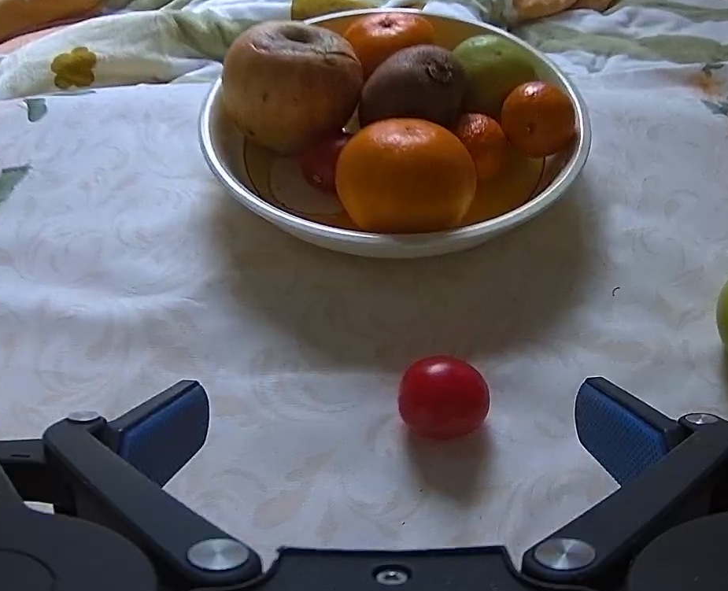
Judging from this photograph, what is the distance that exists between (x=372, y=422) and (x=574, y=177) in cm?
13.5

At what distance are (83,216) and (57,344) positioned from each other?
0.258ft

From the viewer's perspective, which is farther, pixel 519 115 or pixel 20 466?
pixel 519 115

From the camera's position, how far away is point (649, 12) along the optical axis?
0.74 metres

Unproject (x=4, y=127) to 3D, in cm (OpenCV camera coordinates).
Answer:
(-24.8, -10.9, 33.5)

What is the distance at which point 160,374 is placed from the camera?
22.9cm

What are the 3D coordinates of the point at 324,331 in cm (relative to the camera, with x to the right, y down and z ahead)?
(-1.6, 1.5, 24.0)

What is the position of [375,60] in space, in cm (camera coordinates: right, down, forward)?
(0.5, -12.3, 29.2)

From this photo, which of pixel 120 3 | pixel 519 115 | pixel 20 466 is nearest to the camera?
pixel 20 466

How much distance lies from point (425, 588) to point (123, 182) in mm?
290

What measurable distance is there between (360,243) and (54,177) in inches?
7.86

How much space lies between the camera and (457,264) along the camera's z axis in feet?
0.85

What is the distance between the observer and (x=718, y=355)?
225 millimetres

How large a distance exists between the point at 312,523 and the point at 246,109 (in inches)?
7.17

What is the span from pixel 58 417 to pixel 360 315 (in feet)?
0.44

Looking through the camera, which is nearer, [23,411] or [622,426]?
[622,426]

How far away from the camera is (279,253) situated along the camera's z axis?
0.866 feet

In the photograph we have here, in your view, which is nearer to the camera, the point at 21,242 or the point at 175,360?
the point at 175,360

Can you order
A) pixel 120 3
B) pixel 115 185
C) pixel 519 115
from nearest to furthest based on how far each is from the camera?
pixel 519 115 → pixel 115 185 → pixel 120 3

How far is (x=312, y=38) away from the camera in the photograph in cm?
26.9

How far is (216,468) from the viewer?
206 mm

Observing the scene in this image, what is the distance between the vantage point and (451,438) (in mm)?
208

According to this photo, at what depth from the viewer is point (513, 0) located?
714mm
